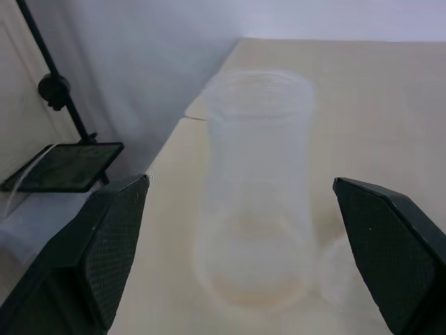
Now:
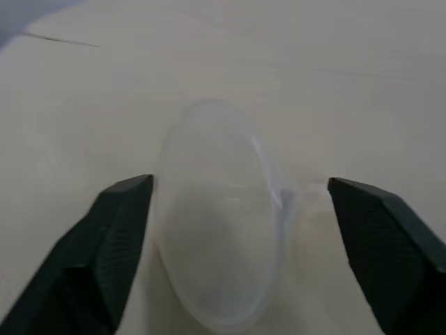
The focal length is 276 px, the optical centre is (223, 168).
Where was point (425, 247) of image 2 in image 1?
on the gripper
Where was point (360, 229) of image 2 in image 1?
on the gripper
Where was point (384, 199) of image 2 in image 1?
on the gripper
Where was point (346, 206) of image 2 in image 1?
on the gripper
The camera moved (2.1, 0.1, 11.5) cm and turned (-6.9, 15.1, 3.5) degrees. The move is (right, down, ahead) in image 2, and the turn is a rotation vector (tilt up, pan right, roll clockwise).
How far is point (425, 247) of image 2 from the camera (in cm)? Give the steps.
Same point in image 1: it moves with the camera, so can't triangulate
Depth by eye ~ 5.8 cm
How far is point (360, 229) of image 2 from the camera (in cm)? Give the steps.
Same point in image 1: it moves with the camera, so can't triangulate
Depth by eye ~ 7.8 cm
